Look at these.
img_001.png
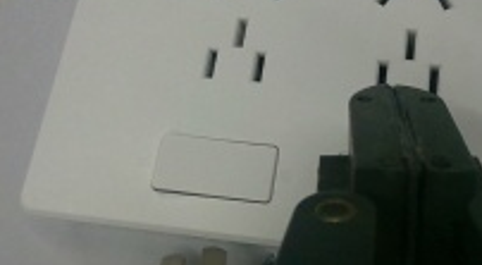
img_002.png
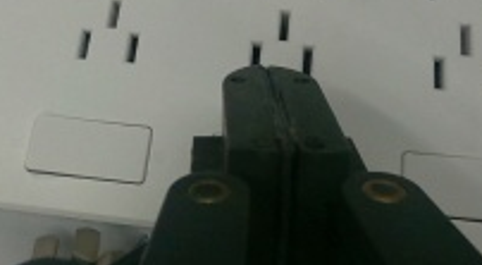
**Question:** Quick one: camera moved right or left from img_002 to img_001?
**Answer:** left

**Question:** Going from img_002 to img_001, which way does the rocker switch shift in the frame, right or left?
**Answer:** right

